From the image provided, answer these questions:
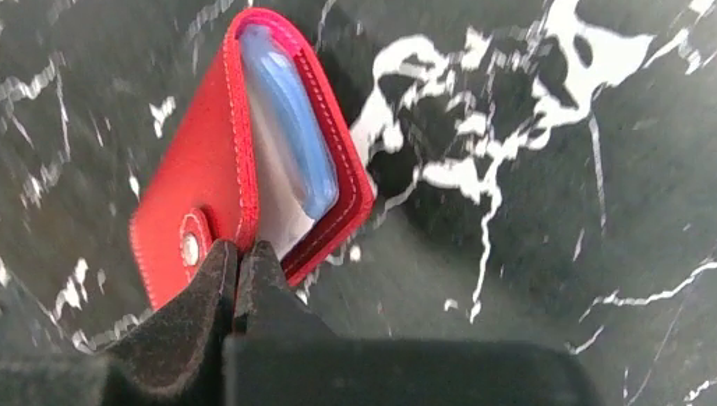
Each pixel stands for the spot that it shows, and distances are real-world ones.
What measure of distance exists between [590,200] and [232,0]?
0.13 m

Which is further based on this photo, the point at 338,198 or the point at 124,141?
the point at 124,141

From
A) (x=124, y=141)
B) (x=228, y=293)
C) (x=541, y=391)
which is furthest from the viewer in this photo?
(x=124, y=141)

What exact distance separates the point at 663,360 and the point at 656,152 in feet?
0.20

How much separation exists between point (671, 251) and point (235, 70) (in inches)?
5.08

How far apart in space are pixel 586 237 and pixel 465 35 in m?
0.07

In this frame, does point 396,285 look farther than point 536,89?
Yes

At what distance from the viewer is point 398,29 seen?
18.7 cm

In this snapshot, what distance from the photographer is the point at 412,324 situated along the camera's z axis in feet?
0.70

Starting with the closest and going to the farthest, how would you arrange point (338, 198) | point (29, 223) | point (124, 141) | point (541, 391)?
point (541, 391), point (338, 198), point (124, 141), point (29, 223)

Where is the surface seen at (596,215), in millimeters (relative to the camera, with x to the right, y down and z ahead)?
(66, 3, 182)

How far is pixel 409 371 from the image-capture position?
0.111ft

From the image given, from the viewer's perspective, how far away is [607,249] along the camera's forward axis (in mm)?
184

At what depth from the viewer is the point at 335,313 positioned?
8.74 inches

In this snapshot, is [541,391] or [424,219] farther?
[424,219]

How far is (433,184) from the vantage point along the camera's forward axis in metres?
0.20

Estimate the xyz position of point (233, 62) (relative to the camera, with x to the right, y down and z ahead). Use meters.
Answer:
(-0.034, -0.039, 0.162)

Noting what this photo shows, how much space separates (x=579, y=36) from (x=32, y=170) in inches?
9.06

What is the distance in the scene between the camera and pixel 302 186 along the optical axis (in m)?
0.16

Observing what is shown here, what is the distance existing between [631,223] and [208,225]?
0.12m

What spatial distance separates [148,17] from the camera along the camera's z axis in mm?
218

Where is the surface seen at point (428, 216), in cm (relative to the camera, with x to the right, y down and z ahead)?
(2.2, 0.4, 20.0)

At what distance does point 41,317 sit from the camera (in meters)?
0.29
